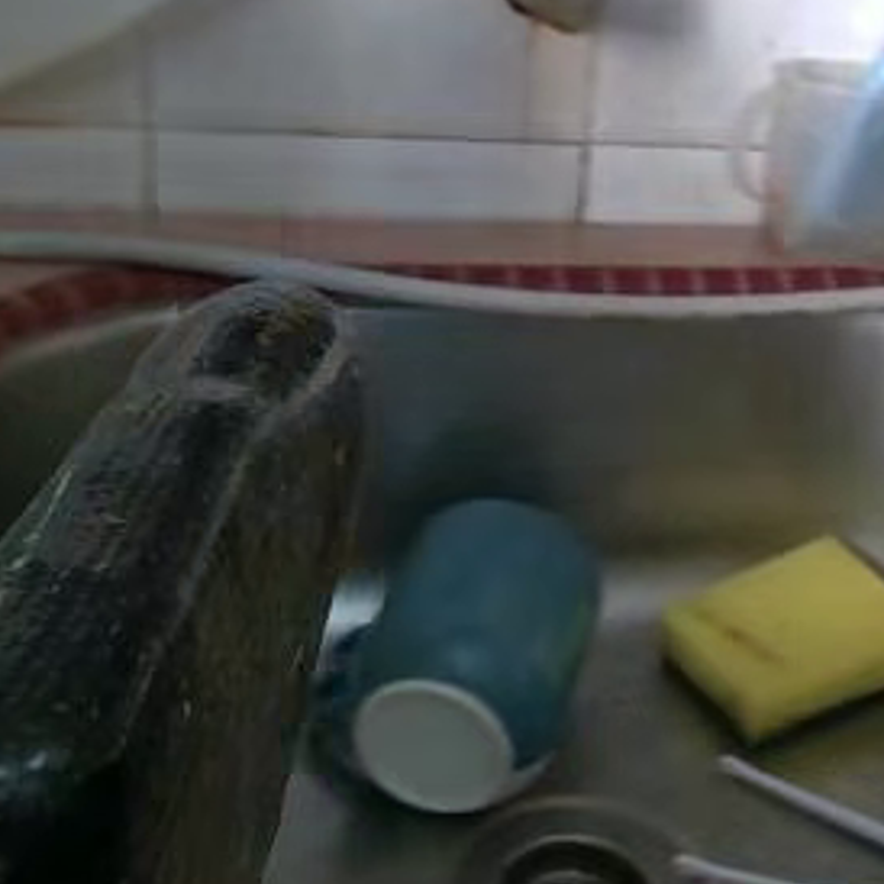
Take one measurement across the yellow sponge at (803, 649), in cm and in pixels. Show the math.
Physical size ≈ 7.0 cm
Edge pixels: (764, 559), (831, 713)
Size in pixels = √((831 − 764)² + (713 − 559)²) = 168 px
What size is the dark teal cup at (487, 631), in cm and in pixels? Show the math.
Physical size ≈ 11.5 cm
Edge pixels: (381, 792), (564, 518)
Size in pixels = √((564 − 381)² + (792 − 518)²) = 329 px
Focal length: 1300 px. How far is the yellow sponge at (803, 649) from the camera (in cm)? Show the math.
Depth = focal length × physical size / size in pixels = 1300 × 7.0 / 168 = 54.2 cm
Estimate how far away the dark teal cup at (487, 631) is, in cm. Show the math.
Depth = focal length × physical size / size in pixels = 1300 × 11.5 / 329 = 45.4 cm
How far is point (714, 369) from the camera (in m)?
0.524
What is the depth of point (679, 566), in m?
0.549
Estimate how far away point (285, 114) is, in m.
0.549
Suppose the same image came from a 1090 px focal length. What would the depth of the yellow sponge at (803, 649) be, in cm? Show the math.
Depth = focal length × physical size / size in pixels = 1090 × 7.0 / 168 = 45.4 cm
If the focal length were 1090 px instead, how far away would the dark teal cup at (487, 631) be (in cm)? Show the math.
Depth = focal length × physical size / size in pixels = 1090 × 11.5 / 329 = 38.1 cm
